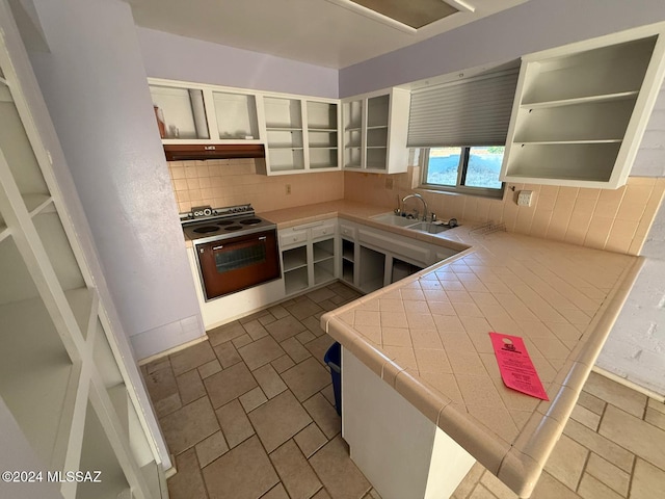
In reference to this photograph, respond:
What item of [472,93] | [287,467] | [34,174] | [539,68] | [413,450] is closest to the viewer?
[34,174]

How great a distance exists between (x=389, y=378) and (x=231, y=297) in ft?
6.54

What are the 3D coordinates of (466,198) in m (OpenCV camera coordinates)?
(1.19, -0.46, 2.36)

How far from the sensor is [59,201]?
0.84 m

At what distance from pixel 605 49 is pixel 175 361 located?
11.6ft

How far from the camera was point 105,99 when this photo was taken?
1.58 metres

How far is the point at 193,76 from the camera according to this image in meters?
2.17

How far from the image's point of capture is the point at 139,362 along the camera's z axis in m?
2.12

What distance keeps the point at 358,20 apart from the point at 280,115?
1234mm

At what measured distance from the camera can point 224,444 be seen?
1524 millimetres

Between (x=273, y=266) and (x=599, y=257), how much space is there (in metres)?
2.45

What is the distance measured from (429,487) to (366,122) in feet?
9.22

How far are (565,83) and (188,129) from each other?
281 cm

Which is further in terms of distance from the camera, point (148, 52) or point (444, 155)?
point (444, 155)

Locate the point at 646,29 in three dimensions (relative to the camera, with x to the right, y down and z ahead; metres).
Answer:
(1.54, -1.08, 1.30)

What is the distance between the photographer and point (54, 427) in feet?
1.71

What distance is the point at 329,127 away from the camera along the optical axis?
10.3 feet

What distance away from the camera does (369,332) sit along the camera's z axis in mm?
1007

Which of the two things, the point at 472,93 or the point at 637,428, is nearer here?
the point at 637,428

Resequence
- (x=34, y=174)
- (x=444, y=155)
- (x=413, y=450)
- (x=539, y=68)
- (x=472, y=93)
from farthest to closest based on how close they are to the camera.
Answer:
(x=444, y=155) → (x=472, y=93) → (x=539, y=68) → (x=413, y=450) → (x=34, y=174)

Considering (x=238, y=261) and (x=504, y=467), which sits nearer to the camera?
(x=504, y=467)

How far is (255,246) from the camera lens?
2.47m

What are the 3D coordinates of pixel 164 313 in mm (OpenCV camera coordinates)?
(-1340, 510, 2117)
